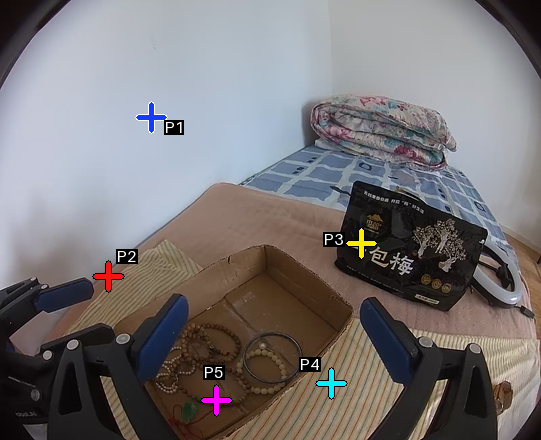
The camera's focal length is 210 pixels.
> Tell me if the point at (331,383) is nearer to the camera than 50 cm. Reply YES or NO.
YES
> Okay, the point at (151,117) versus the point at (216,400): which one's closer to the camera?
the point at (216,400)
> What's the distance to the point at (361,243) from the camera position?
about 30.0 cm
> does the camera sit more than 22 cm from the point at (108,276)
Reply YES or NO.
YES
